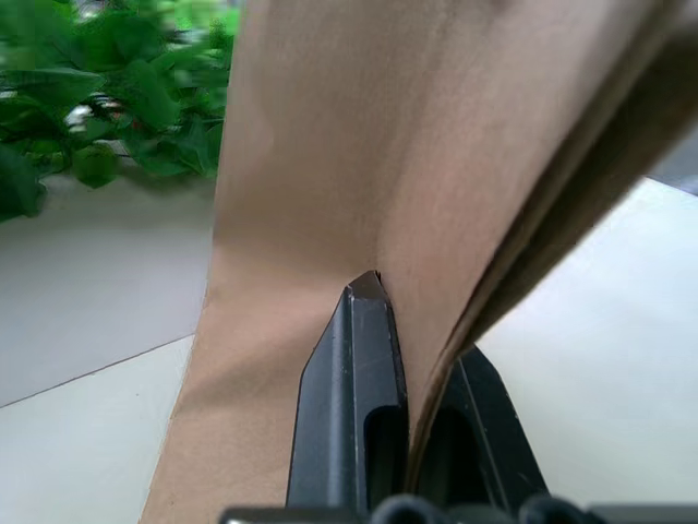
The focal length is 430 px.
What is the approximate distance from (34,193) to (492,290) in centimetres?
30.8

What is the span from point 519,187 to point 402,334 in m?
0.030

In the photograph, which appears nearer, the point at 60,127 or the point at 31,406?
the point at 31,406

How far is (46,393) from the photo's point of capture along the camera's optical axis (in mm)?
173

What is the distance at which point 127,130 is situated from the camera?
300 mm

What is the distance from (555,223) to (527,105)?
0.059 feet

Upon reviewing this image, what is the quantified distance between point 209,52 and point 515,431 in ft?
1.201

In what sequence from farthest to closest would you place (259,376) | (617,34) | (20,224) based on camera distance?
(20,224) → (259,376) → (617,34)

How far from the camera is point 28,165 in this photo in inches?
10.74

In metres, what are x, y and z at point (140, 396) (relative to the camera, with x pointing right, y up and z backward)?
(-0.083, -0.051, -0.172)

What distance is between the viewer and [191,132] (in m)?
0.314

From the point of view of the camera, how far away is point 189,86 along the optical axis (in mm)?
330

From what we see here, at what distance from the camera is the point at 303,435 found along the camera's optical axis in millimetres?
60

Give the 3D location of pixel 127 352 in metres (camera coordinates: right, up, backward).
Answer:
(-0.099, -0.037, -0.194)

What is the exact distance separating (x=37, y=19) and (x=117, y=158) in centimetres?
9.5

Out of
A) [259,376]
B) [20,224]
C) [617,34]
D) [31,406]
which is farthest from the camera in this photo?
[20,224]

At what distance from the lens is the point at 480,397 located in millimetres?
65

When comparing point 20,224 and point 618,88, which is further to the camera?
point 20,224

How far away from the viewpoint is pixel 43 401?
169 millimetres

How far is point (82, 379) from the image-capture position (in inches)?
7.10

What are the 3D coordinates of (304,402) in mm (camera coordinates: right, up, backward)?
(-6, -19, -64)

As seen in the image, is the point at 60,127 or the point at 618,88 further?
the point at 60,127

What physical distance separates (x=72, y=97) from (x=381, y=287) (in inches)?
11.64
